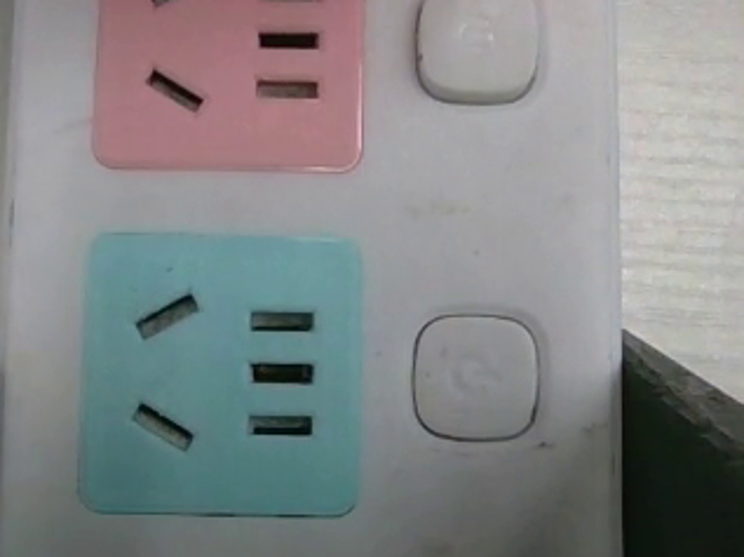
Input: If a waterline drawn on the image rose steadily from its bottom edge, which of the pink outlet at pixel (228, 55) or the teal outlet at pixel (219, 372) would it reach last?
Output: the pink outlet
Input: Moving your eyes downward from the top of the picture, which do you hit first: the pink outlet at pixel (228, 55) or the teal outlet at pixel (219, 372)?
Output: the pink outlet
